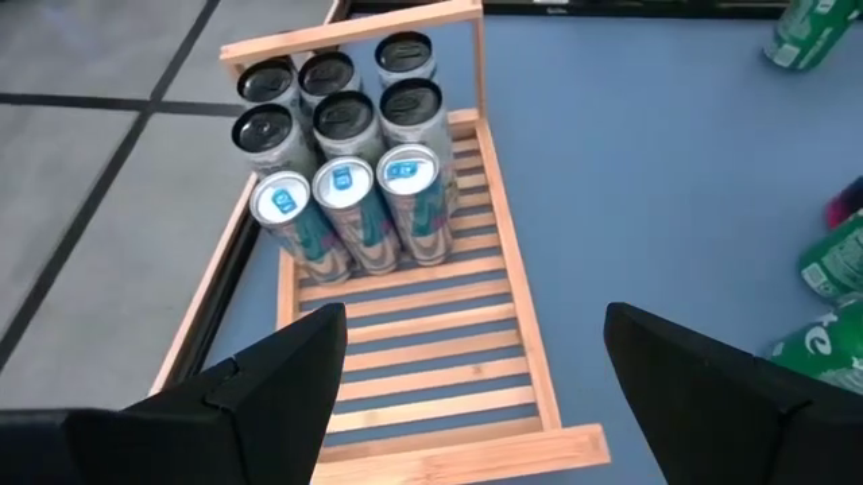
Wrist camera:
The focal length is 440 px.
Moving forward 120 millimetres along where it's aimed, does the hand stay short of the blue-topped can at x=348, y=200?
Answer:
yep
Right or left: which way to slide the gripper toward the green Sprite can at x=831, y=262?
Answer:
right
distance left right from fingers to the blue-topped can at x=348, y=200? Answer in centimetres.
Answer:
left 8.1 centimetres
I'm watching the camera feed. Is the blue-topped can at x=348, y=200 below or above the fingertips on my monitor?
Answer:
above
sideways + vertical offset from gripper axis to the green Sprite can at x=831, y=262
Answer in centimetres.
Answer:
right 32.9 centimetres and down 8.4 centimetres
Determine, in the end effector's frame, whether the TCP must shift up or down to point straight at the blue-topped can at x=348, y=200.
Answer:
down
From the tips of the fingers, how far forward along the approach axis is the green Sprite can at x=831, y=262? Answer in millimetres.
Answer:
249 millimetres
